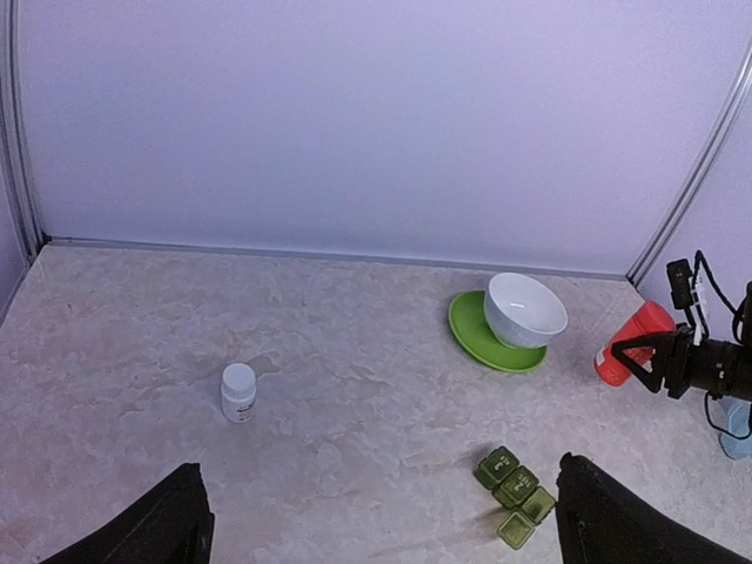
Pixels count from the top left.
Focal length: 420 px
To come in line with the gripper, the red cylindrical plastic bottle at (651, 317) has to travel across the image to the left.
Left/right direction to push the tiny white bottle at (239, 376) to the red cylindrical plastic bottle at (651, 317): right.
